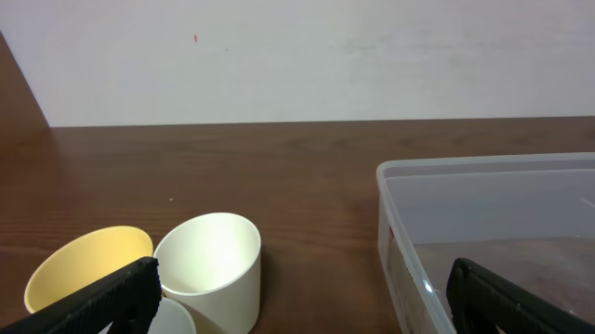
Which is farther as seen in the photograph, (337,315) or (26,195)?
(26,195)

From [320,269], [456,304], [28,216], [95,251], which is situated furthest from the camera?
[28,216]

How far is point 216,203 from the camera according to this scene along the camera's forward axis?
392 millimetres

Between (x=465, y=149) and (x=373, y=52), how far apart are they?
0.226 m

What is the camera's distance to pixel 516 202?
0.291 metres

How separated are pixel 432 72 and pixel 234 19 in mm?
361

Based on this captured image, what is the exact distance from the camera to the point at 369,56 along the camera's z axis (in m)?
0.530

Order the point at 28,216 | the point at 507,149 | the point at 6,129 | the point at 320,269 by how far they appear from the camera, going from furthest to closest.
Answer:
the point at 6,129 > the point at 507,149 > the point at 28,216 > the point at 320,269

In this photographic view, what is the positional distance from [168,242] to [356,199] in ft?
0.771

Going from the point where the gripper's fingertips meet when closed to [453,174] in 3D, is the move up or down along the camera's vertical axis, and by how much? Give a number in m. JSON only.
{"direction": "up", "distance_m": 0.027}

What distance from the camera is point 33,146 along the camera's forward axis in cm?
55.7

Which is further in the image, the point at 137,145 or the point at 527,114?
the point at 527,114

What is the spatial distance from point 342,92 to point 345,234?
0.315m

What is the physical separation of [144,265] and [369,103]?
1.773ft

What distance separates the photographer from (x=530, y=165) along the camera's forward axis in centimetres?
27.1

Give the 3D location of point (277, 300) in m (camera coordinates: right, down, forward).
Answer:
(-0.020, 0.119, 0.270)

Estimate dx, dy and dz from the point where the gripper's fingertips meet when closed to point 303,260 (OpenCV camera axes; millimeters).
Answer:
(5, 61, 212)

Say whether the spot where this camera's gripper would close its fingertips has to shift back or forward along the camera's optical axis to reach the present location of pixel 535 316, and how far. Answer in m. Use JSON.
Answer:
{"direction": "back", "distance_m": 0.034}

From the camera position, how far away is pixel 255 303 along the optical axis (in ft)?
0.771

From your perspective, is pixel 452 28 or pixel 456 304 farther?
pixel 452 28

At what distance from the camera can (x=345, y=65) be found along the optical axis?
53.9 centimetres

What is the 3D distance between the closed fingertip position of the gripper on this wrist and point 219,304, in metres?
0.130

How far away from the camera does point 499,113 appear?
0.581 m

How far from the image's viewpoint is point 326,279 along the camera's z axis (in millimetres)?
287

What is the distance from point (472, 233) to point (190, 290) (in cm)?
28.1

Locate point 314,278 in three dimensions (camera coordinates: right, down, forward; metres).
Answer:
(0.015, 0.107, 0.288)

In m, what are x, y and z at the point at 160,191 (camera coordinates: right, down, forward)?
(-0.193, 0.034, 0.419)
